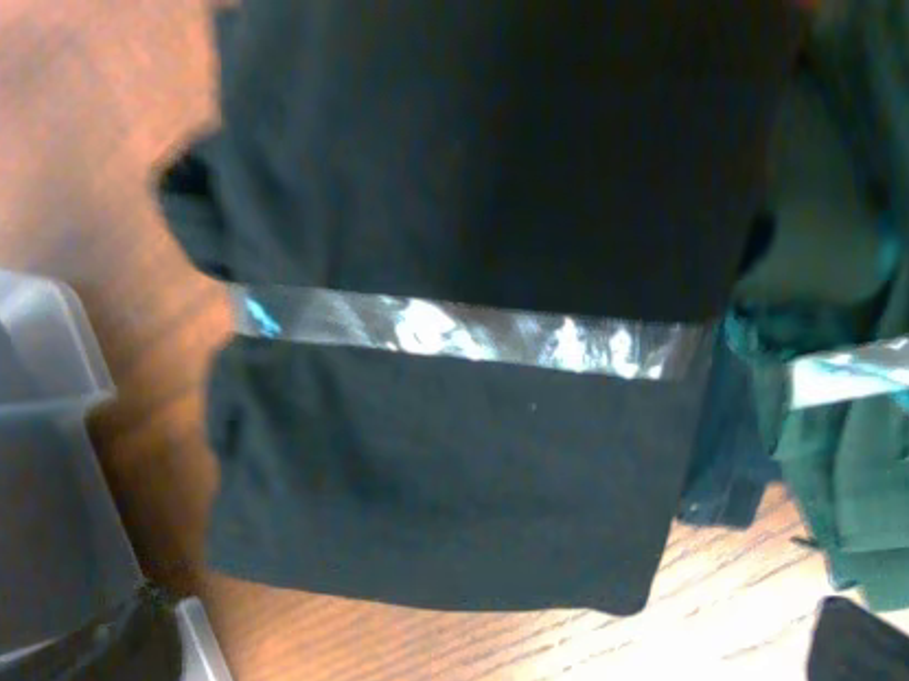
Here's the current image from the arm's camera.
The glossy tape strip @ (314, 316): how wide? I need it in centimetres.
1.2 cm

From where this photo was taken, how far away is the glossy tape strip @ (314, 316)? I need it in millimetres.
163 mm

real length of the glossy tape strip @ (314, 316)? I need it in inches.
4.2 in

